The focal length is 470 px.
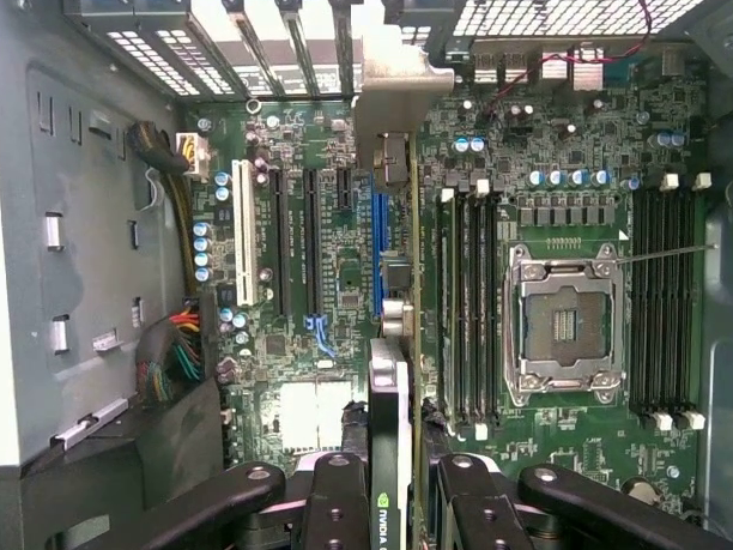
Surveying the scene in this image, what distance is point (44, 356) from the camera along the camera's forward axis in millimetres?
166

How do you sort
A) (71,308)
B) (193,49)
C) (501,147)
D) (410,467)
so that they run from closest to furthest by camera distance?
(410,467), (71,308), (193,49), (501,147)

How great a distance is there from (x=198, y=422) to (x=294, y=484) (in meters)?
0.158

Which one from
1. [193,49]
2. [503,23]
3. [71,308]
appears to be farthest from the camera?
[503,23]

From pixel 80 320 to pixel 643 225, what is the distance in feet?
1.014

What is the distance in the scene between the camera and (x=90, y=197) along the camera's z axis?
0.648ft

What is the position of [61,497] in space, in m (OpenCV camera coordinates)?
(-0.104, 0.076, 0.159)

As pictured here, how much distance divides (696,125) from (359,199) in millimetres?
216

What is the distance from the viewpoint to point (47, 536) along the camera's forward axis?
0.157 meters

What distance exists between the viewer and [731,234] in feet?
0.917

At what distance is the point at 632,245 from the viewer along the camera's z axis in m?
0.295

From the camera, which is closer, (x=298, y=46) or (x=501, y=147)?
(x=298, y=46)

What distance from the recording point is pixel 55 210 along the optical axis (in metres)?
0.174

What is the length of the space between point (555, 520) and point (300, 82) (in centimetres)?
24.1

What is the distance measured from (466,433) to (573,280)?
0.378 feet

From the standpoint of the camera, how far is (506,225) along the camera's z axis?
293mm

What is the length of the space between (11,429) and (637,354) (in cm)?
32.2

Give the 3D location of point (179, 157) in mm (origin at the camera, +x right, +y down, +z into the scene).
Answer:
(-96, -60, 242)

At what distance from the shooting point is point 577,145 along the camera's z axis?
0.956 ft

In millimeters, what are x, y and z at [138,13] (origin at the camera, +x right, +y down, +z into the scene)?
(-87, -100, 179)

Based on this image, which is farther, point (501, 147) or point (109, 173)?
point (501, 147)

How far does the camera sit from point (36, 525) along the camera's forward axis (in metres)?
0.154

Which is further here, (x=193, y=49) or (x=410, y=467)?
(x=193, y=49)
